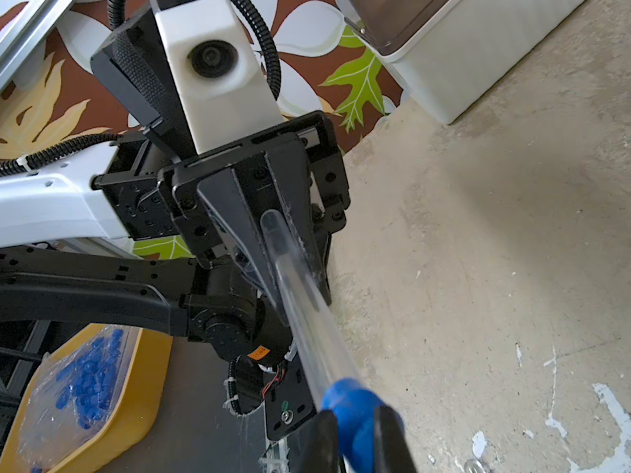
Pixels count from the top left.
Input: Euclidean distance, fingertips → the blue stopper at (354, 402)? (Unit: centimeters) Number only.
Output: 0.6
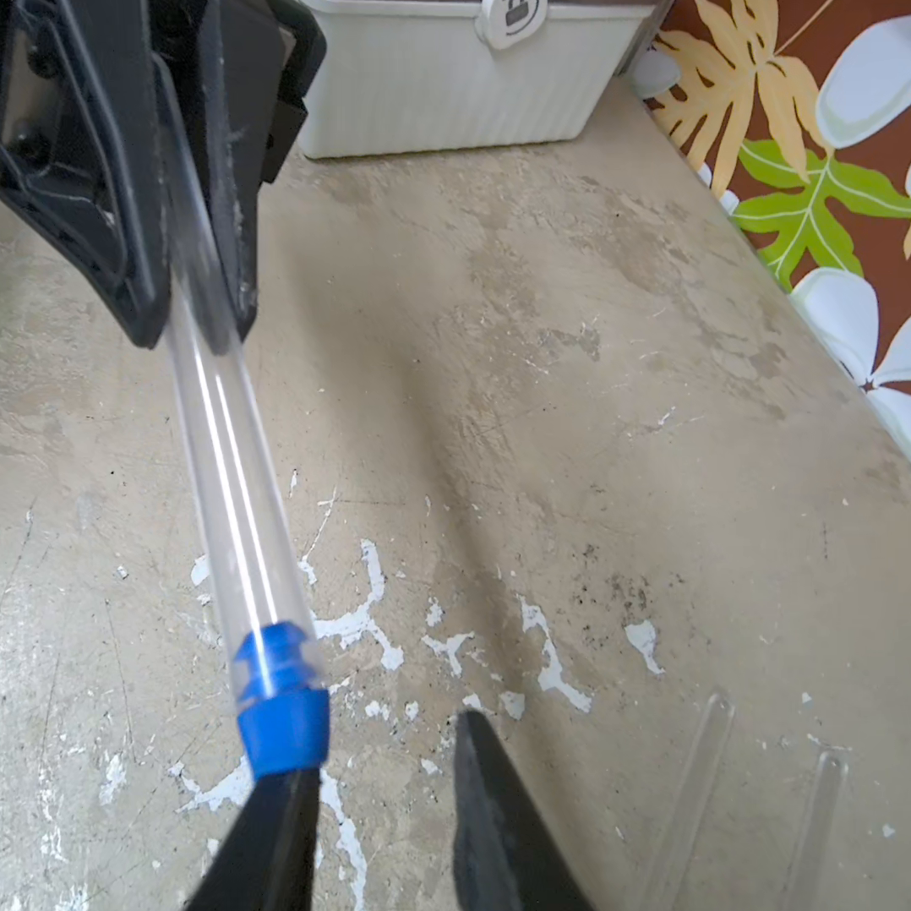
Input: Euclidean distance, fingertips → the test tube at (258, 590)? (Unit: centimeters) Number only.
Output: 3.4
